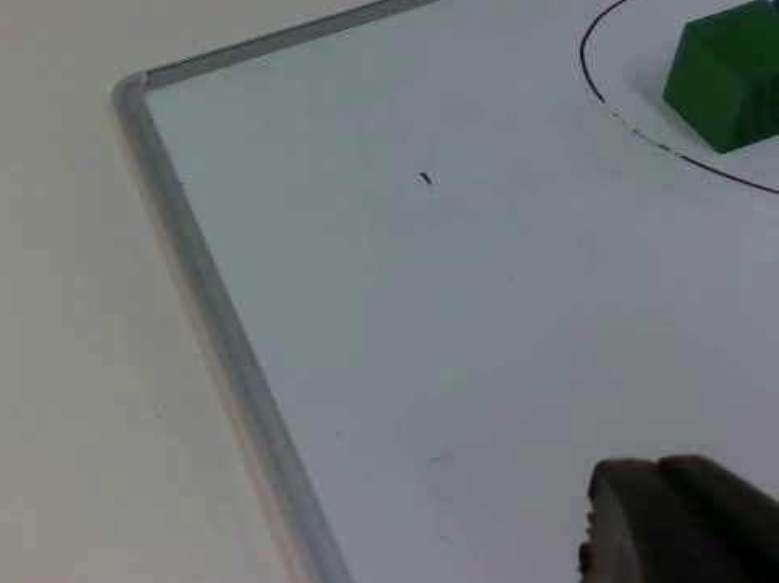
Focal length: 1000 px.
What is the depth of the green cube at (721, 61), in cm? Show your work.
Real size ≈ 6.9 cm
Edges: (721, 13), (721, 152)
Size in pixels = 152 − 13 = 139 px
Distance = focal length × real size / size in pixels = 1000 × 6.9 / 139 = 49.6 cm
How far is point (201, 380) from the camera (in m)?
0.46
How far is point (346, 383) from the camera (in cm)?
44.6
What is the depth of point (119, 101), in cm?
59.0
